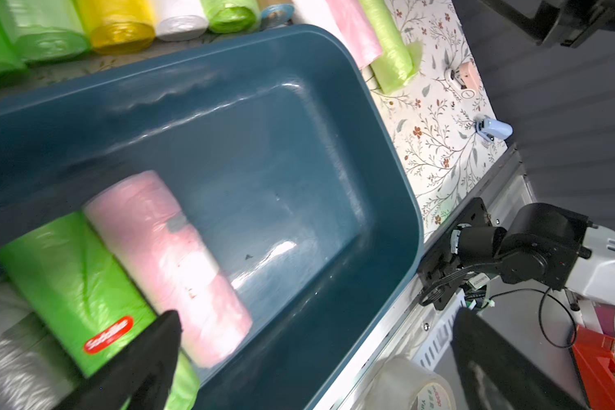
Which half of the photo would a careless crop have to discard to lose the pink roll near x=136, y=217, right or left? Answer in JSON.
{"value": "left"}
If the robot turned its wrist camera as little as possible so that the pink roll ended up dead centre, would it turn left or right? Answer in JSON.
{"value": "left"}
